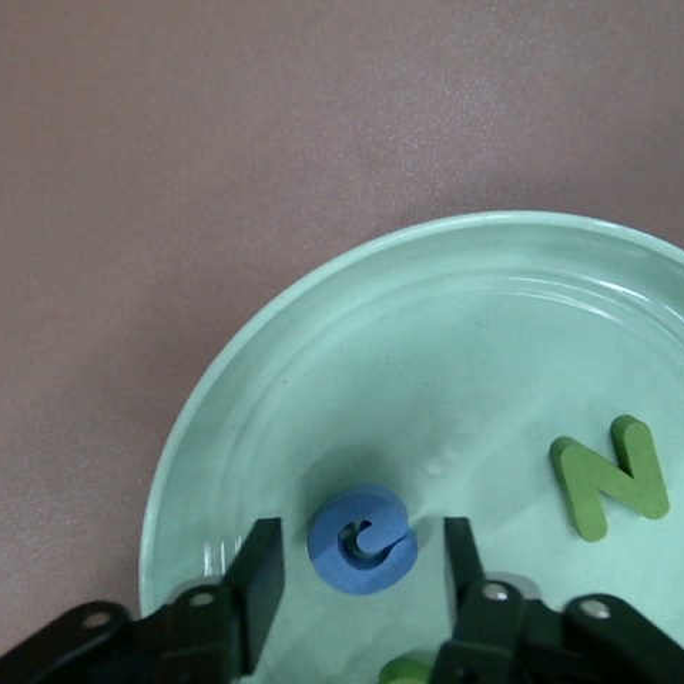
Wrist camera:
fingertip move to the round shallow pale green plate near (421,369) - 0.02 m right, then 0.05 m up, then 0.01 m forward
